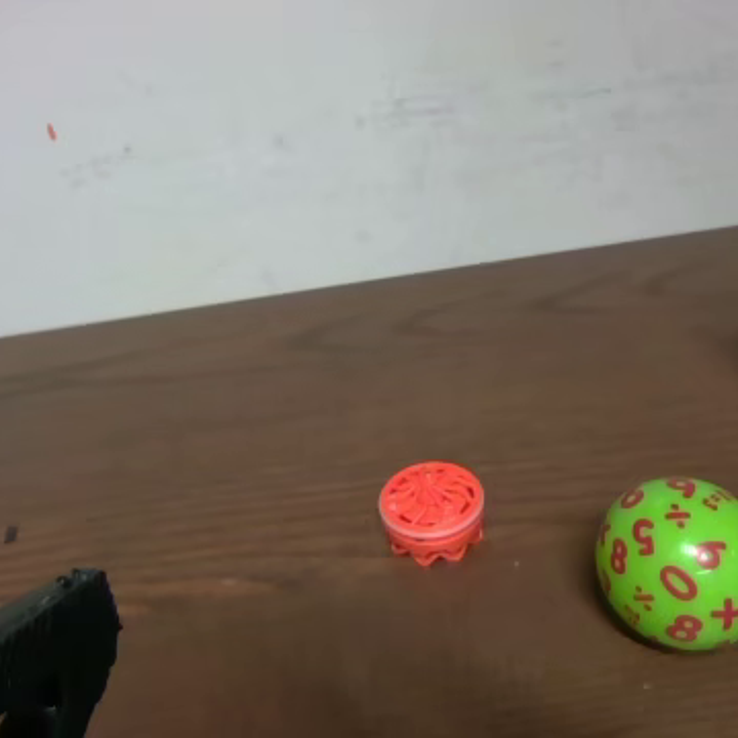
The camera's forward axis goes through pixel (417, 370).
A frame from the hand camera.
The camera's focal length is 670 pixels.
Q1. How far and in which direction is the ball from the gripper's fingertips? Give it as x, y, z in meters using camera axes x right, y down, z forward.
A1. (0.095, 0.031, 0.139)

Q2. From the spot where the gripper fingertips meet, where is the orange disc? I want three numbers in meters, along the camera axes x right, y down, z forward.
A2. (0.006, 0.029, 0.226)

